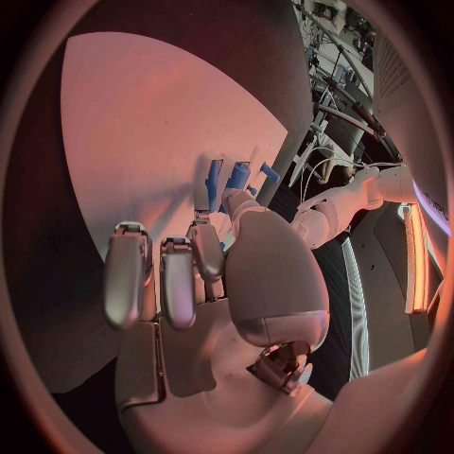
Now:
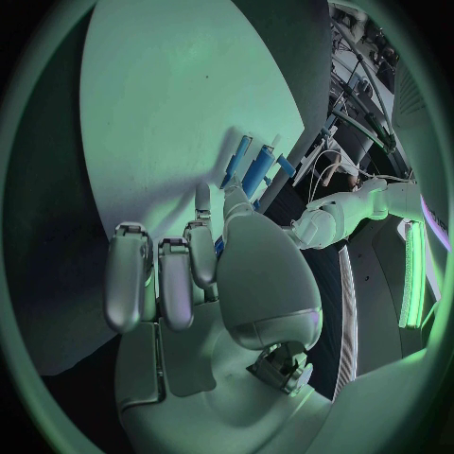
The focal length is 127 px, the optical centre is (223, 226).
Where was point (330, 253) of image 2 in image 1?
[333, 247]
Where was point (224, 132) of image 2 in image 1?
[195, 161]
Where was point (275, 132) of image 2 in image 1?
[253, 145]
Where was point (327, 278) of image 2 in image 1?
[332, 273]
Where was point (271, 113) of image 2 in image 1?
[243, 129]
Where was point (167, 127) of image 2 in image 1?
[141, 172]
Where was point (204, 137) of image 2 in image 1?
[176, 170]
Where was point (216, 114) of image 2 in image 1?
[183, 149]
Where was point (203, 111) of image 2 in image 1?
[170, 150]
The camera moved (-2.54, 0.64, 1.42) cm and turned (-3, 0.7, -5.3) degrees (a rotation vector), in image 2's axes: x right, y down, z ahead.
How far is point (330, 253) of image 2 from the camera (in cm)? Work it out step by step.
In image 1: (333, 247)
Lens distortion: too large to triangulate
Estimated depth ≈ 200.3 cm
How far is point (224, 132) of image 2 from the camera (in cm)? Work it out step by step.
In image 1: (195, 161)
Lens distortion: too large to triangulate
Estimated depth ≈ 10.3 cm
